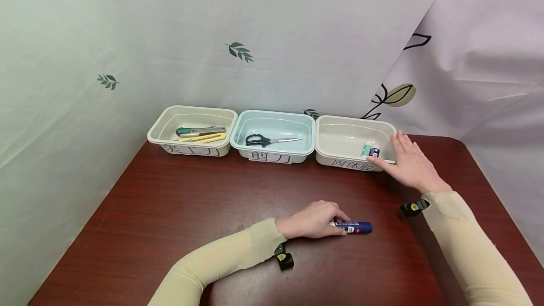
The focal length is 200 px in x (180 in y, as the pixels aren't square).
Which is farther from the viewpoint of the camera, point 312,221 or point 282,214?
point 282,214

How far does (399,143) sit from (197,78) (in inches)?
22.46

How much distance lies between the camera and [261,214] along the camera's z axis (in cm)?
47.6

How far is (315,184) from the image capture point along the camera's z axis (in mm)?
523

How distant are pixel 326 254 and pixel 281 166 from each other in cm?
26.4

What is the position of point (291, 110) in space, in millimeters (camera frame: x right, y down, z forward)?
(49, -147, 603)

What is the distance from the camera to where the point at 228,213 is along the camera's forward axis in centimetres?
47.5

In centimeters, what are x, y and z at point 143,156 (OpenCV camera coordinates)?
(-39.1, 0.9, 57.5)

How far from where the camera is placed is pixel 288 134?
0.62 metres

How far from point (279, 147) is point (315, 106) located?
17.5 cm

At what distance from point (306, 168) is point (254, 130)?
21.2cm

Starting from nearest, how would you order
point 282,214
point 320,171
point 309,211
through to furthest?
1. point 309,211
2. point 282,214
3. point 320,171

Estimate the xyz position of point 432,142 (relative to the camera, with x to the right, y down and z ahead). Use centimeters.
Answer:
(49.7, -3.8, 62.1)

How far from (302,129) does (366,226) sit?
33.7cm

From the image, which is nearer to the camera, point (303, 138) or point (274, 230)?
point (274, 230)

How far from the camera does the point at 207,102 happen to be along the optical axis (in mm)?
612

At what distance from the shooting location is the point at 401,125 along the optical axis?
24.14 inches

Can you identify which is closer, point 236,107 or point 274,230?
point 274,230

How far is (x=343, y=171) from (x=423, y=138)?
1.020 feet

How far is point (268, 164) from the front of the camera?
22.30 inches

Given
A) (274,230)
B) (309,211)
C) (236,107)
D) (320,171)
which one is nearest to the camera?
(274,230)

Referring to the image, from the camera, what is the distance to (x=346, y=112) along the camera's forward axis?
588mm

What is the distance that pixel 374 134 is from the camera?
0.59m
